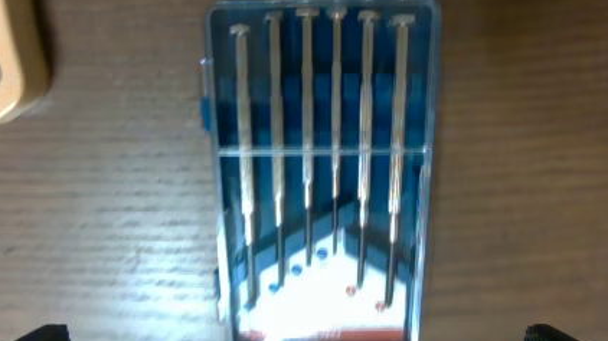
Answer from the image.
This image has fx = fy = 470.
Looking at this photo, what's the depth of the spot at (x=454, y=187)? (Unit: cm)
About 16.5 centimeters.
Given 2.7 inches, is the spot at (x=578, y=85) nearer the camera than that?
No.
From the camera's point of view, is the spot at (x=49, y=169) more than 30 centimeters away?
No.
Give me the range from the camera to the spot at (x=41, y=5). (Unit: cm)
About 15.3 centimeters.
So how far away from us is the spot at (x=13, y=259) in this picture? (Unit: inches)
About 7.0 inches.
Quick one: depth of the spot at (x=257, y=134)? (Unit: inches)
About 6.1 inches.
